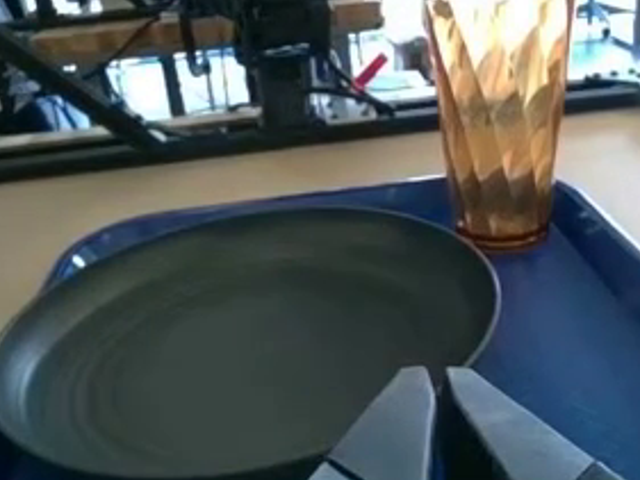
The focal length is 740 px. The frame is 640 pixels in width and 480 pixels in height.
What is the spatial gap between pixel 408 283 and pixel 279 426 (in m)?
0.136

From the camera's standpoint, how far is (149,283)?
0.464 m

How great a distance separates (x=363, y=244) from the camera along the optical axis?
473 mm

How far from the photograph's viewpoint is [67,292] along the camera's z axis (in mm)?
431

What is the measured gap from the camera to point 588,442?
30.0 cm

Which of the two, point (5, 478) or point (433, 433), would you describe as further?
point (5, 478)

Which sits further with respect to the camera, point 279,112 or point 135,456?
point 279,112

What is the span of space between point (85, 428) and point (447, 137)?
0.286 meters

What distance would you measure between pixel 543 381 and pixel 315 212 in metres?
0.204

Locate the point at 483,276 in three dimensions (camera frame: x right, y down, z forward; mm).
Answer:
(89, 20, 389)

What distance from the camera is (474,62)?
0.453 metres

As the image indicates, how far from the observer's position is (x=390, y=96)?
34.37 inches

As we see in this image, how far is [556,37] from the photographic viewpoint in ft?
1.463

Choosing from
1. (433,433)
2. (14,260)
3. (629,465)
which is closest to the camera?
(433,433)

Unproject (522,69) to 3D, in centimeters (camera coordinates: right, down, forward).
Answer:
(12.5, -10.4, 44.8)

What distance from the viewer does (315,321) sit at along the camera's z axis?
1.401ft

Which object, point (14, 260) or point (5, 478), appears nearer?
point (5, 478)

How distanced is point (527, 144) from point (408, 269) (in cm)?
11.4

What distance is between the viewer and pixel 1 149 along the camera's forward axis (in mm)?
878

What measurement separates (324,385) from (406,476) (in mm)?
302

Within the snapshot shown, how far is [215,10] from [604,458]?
429mm

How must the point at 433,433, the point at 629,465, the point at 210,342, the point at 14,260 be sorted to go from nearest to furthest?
the point at 433,433
the point at 629,465
the point at 210,342
the point at 14,260

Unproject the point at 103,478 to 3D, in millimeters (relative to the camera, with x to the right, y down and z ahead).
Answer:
(-83, 93, 287)
